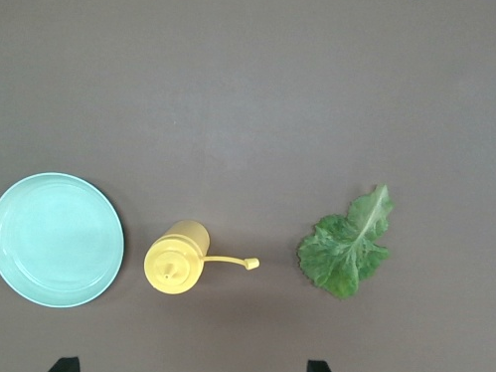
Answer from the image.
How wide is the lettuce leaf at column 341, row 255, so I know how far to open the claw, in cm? 10.3
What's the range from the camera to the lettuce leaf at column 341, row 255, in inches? 21.9
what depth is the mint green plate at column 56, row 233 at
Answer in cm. 57.0
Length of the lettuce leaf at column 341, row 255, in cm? 16.6
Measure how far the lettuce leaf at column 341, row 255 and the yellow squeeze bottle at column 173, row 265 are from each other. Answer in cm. 27.1
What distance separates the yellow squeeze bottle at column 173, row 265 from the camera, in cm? 40.2
